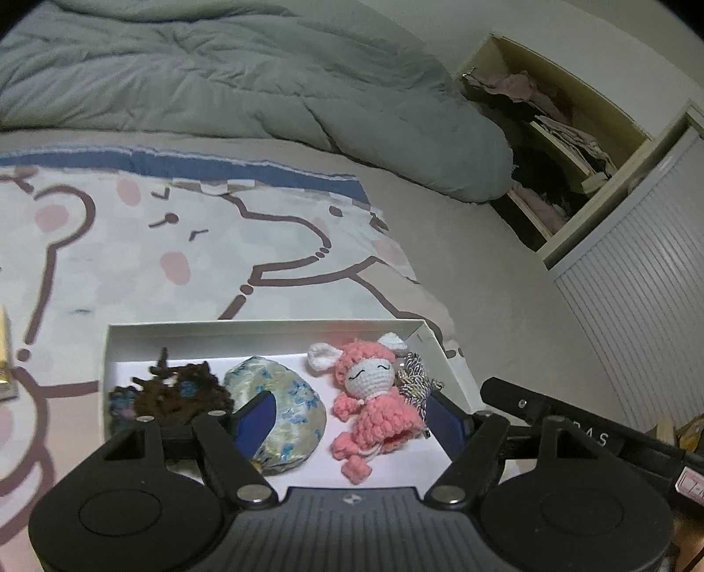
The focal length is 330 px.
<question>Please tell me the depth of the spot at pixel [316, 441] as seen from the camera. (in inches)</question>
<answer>9.5</answer>
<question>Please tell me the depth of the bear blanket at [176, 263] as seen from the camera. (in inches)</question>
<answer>11.7</answer>
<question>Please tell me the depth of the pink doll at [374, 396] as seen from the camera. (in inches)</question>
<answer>11.1</answer>
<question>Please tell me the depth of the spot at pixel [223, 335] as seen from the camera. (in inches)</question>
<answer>9.8</answer>
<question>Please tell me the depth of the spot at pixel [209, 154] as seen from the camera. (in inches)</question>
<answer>17.5</answer>
